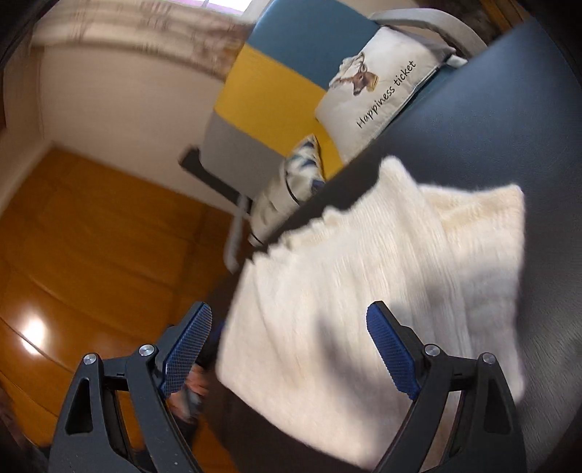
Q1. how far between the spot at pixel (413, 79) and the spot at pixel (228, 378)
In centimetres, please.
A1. I get 86.4cm.

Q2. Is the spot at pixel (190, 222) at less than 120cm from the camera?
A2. no

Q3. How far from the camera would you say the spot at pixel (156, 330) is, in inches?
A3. About 43.6in from the camera.

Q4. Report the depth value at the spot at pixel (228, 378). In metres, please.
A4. It's roughly 0.332m from the lens.

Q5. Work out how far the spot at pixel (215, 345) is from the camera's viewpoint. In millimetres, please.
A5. 453mm or so.

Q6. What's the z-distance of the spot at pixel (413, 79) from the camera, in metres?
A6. Depth: 0.445m.

